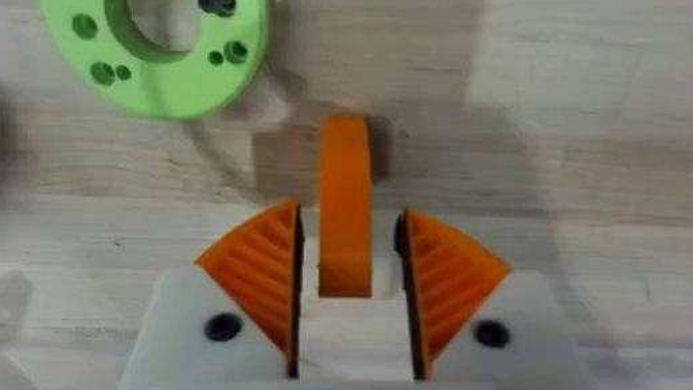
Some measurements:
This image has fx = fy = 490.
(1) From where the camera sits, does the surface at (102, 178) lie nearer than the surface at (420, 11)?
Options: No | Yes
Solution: No
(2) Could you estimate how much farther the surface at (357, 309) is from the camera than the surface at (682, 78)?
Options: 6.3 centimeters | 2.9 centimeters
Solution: 6.3 centimeters
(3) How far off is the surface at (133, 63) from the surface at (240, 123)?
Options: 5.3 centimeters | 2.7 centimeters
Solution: 5.3 centimeters
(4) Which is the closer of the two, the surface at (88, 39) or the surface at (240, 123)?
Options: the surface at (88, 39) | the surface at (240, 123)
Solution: the surface at (88, 39)
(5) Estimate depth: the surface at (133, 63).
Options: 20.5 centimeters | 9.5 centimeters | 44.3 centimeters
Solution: 20.5 centimeters
